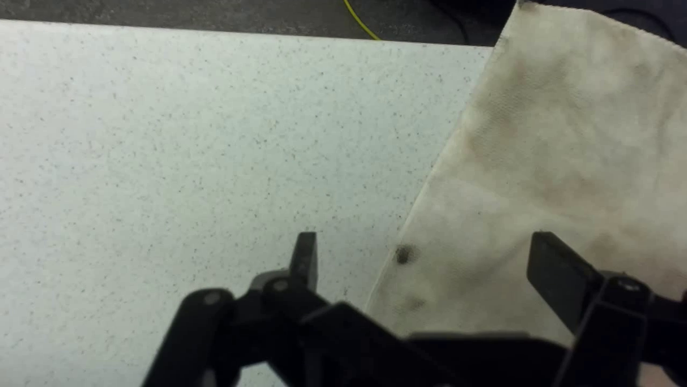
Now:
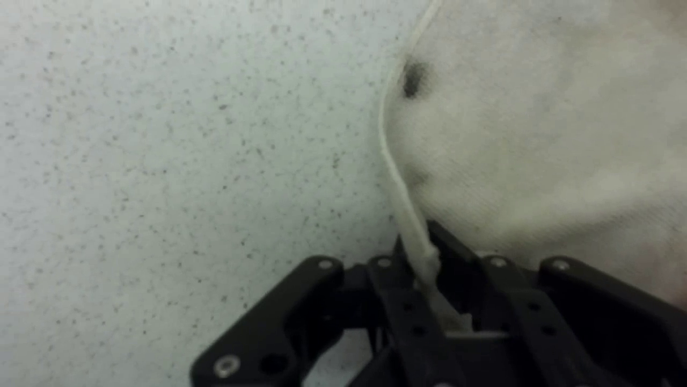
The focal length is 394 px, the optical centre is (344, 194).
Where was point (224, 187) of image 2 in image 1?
hidden
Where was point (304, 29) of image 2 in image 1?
[322, 225]
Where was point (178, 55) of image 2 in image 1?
[259, 243]
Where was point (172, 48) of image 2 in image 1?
[255, 240]
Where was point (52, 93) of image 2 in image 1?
[196, 267]
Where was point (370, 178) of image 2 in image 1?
[365, 297]
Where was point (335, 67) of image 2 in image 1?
[340, 242]
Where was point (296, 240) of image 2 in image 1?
hidden
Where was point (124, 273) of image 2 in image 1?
hidden
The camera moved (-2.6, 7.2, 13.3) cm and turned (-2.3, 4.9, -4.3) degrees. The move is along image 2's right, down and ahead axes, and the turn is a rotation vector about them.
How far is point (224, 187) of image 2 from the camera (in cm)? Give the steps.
Match in image 1: hidden, so can't triangulate
Estimated depth ≈ 16.4 cm
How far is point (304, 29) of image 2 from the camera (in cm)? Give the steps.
Match in image 1: (322, 225)
Lens distortion: small
Without the rotation = (322, 225) rotated by (2.3, -4.9, 4.3) degrees = (286, 206)
Parallax in y = 206 − 29 = 177 px
Pixels from centre = 206 − 194 = 12 px
Depth = (focal length × move down − pixels from centre × move ahead) ÷ parallax = (394 × 7.2 − 12 × 13.3) ÷ 177 = (2836.8 − 159.6) ÷ 177 = 2677.2 ÷ 177 = 15.1 cm
